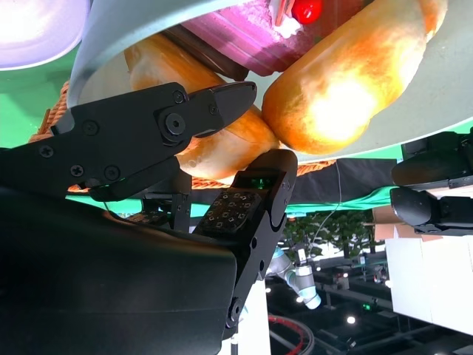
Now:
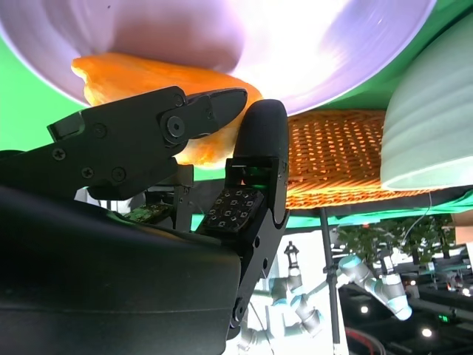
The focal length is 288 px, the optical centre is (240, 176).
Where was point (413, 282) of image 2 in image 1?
[345, 275]
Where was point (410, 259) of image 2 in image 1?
[341, 254]
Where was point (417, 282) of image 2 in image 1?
[349, 274]
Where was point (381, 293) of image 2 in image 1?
[294, 283]
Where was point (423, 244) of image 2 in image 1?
[353, 239]
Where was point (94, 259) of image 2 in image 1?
on the gripper
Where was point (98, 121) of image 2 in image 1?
on the gripper
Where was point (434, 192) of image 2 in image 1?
[344, 189]
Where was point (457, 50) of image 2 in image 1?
out of view
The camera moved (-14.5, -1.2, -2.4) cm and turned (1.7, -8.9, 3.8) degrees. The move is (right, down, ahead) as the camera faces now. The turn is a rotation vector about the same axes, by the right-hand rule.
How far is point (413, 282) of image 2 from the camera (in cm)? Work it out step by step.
Match in image 1: (345, 275)
Lens distortion: small
Without the rotation = (345, 275) rotated by (-1.7, 8.9, -3.8) degrees = (408, 283)
Disparity in x = 408 - 413 = -5 px, too small to triangulate
Estimated depth ~ 621.4 cm
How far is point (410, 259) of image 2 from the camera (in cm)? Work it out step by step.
Match in image 1: (341, 254)
Lens distortion: small
Without the rotation = (341, 254) rotated by (-1.7, 8.9, -3.8) degrees = (402, 260)
Disparity in x = 402 - 410 = -8 px, too small to triangulate
Estimated depth ~ 397.1 cm
